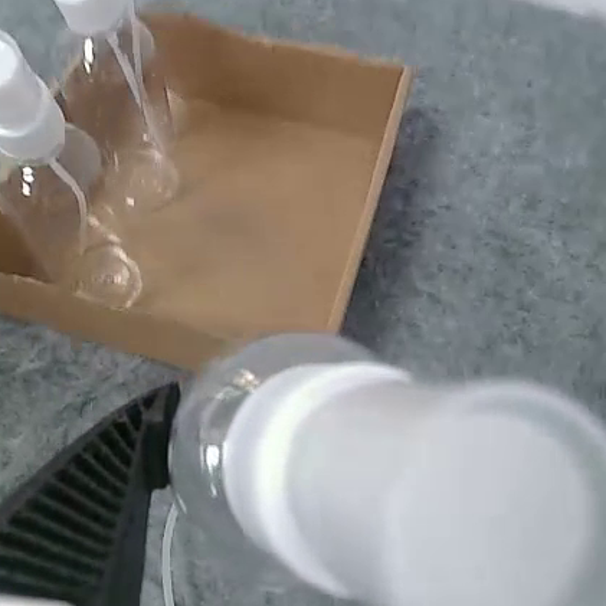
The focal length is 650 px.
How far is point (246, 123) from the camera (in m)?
0.35
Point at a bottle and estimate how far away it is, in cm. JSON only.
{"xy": [46, 183], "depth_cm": 21.9}
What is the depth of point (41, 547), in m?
0.09
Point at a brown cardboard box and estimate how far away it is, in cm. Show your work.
Position in the image: (290, 124)
Edge pixels: (129, 351), (219, 27)
Apparent size = sqrt((219 - 129)^2 + (351 - 27)^2) = 336 px
Real size ≈ 16.1 cm
Depth = focal length * real size / apparent size = 650 * 16.1 / 336 = 31.1 cm
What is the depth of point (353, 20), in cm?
39.9
